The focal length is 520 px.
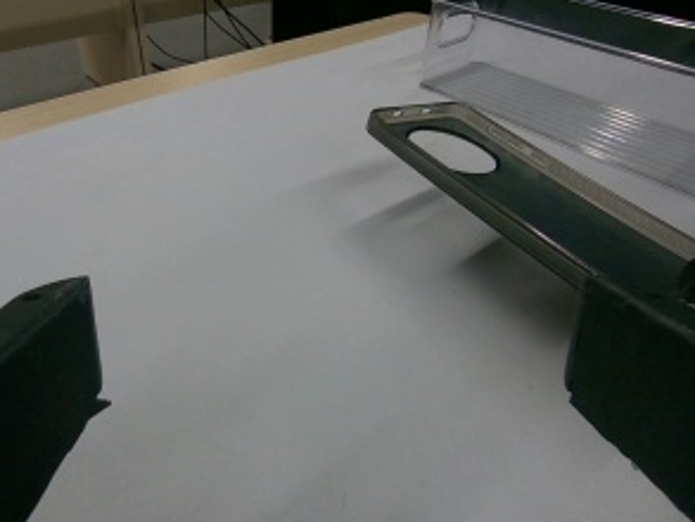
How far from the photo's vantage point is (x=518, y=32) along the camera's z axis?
1.306ft

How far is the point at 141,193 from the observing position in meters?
0.310

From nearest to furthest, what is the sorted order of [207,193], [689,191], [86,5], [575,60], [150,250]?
[150,250] → [207,193] → [689,191] → [575,60] → [86,5]

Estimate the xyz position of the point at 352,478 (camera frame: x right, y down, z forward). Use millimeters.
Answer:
(1, 80, 190)

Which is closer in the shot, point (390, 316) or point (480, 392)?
point (480, 392)

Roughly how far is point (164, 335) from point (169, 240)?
0.070 meters

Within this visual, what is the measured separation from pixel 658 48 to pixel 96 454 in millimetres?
450

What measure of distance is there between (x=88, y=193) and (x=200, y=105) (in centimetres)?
14.0

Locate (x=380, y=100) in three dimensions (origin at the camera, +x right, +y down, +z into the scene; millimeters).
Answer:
(27, -135, 440)

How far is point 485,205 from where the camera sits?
0.245m

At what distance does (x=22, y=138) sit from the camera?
0.347 m

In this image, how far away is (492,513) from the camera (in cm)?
18.7

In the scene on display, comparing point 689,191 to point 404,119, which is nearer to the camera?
point 404,119

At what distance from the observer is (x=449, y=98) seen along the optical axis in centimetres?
45.1

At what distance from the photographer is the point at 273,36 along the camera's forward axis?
161.9 centimetres

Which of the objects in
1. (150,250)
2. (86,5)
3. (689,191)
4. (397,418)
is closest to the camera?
(397,418)

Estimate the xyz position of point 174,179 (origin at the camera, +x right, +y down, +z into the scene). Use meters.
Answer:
(-0.113, -0.053, 0.326)

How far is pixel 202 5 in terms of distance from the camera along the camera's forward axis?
64.56 inches

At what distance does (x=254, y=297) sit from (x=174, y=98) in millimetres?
243

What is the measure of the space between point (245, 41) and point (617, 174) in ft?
6.023

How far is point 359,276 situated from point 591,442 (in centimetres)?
12.5

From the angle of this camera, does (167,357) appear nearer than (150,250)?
Yes

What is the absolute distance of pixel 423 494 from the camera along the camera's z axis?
189 mm
